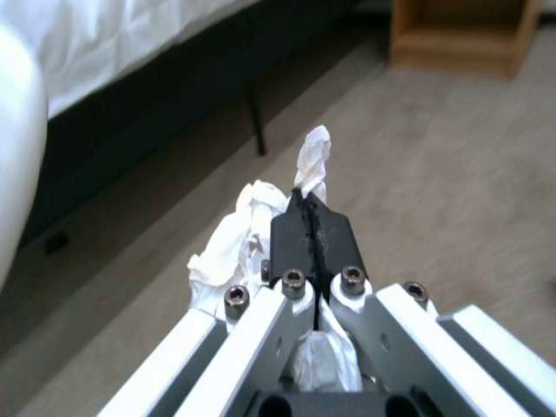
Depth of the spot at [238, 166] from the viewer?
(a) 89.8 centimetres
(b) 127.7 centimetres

(a)

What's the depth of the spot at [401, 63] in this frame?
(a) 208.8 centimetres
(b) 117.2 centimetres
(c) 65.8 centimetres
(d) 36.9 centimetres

(b)

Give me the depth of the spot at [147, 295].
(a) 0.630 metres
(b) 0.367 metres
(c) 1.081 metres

(a)

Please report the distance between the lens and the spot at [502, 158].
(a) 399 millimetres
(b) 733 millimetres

(b)

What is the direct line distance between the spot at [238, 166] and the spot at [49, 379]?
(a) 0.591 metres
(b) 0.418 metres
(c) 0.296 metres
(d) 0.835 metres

(a)

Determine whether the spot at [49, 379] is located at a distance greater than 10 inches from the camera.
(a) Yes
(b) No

(a)

